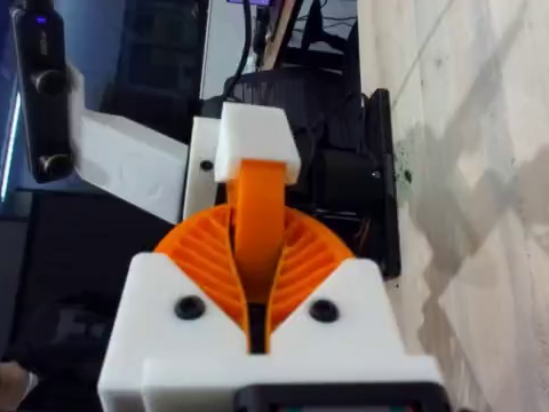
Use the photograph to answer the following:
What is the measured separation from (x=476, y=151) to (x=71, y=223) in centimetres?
169.4

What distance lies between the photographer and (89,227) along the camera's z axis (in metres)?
1.683

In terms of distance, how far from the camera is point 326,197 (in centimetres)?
40.3

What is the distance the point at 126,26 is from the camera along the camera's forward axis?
2695 millimetres

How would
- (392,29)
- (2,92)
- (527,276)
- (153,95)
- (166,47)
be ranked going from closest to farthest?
(527,276)
(153,95)
(392,29)
(2,92)
(166,47)

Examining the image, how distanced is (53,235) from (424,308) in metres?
1.663

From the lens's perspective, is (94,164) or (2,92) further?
(2,92)

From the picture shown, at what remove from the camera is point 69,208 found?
1700mm

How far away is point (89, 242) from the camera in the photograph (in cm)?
166.5

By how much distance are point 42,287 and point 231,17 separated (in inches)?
75.04

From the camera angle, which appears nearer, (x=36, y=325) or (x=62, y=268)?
(x=36, y=325)

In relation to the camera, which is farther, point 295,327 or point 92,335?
point 92,335

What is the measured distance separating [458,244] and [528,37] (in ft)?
0.464

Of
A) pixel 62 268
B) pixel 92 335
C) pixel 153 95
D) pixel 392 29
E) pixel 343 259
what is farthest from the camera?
pixel 62 268

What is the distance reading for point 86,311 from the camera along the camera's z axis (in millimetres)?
1100

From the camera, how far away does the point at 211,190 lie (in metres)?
0.250

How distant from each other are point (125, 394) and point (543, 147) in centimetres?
24.8

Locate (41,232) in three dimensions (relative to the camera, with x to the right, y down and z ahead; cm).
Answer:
(-94.9, 11.0, 165.7)

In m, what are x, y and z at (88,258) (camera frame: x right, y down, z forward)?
(-0.747, 0.209, 1.645)

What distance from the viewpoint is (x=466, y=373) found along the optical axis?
29.2cm

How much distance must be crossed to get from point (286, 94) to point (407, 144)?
1.244 m

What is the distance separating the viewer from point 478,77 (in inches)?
12.07

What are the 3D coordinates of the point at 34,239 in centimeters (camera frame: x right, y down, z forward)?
(-96.6, 13.6, 163.7)
